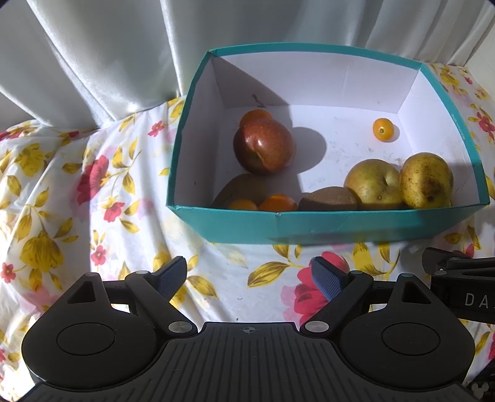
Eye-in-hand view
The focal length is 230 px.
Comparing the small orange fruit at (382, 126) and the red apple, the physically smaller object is the small orange fruit.
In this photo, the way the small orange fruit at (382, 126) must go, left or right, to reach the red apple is left.
